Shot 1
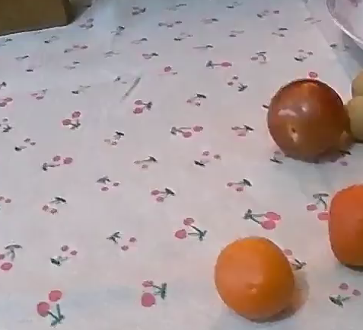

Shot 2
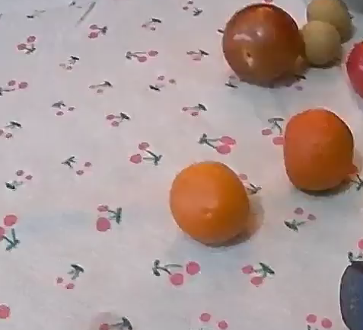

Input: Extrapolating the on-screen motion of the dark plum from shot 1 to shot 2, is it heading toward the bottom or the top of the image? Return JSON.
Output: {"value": "the top"}
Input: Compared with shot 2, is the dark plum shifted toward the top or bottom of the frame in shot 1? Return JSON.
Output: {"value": "bottom"}
